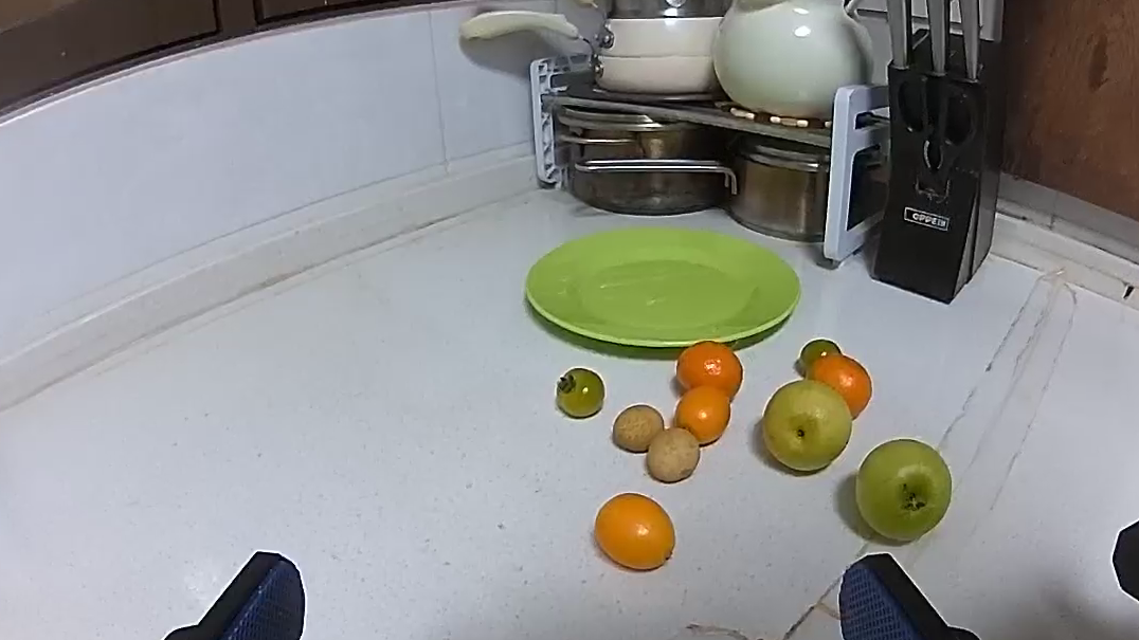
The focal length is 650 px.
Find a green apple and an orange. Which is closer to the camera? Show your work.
Green apple: at (805, 425), depth ≈ 32.6 cm
Orange: at (634, 531), depth ≈ 28.7 cm
Comparison: 28.7 < 32.6
Answer: orange
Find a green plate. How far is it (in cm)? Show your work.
Location: (634, 288)
Opposite edges: (526, 287), (799, 287)
Size in the image = 799 - 526 = 273 px
Actual size ≈ 22.2 cm
Depth = focal length × actual size / size in the image = 650 × 22.2 / 273 = 52.9 cm
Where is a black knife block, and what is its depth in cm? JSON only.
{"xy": [946, 121], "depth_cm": 42.8}
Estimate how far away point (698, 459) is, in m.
0.348
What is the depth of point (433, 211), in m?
0.724
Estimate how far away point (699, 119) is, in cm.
59.4
